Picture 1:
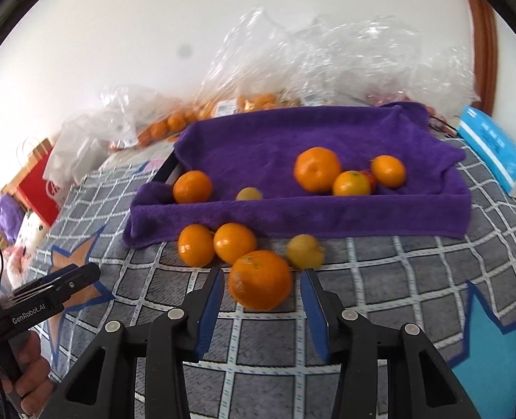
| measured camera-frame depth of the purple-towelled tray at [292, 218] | 15.9 cm |
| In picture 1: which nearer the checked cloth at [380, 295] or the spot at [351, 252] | the checked cloth at [380, 295] |
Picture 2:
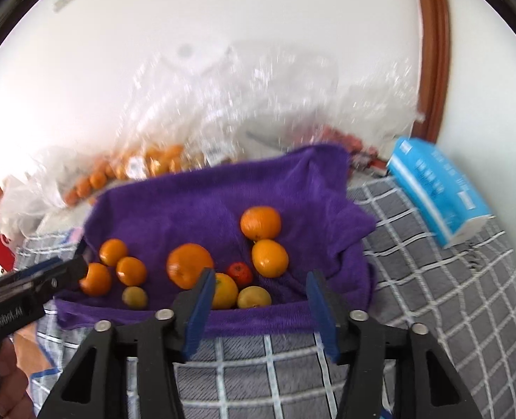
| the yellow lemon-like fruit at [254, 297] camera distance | 16.2 cm |
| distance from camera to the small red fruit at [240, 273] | 18.4 cm |
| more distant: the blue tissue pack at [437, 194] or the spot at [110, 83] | the spot at [110, 83] |
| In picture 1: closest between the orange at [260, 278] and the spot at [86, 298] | the orange at [260, 278] |
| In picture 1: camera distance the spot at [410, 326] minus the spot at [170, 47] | -30.8 cm |
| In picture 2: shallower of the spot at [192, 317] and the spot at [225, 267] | the spot at [192, 317] |
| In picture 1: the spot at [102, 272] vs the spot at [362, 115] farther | the spot at [362, 115] |
